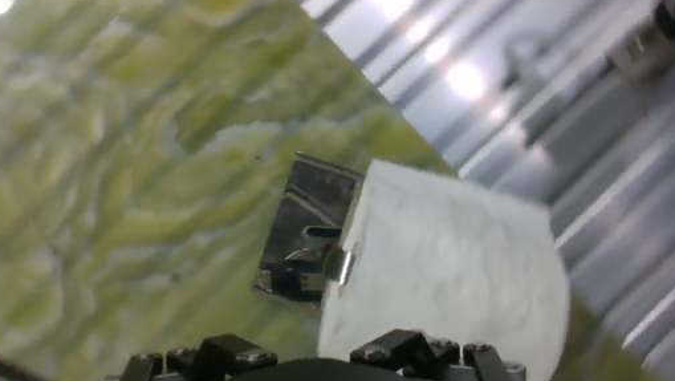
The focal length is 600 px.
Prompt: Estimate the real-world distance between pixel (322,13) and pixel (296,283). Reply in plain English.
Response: That's roughly 7.3 inches.

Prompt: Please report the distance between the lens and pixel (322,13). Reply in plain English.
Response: Maybe 16.1 inches.

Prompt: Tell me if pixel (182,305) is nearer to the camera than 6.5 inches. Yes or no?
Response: no

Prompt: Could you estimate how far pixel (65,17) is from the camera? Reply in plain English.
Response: 15.9 inches from the camera.

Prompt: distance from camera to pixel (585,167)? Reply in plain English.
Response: It's about 16.3 inches away.

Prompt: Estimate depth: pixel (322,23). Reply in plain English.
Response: Roughly 16.1 inches from the viewpoint.

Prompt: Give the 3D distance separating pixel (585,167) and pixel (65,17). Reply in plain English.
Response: Looks like 14.5 inches.

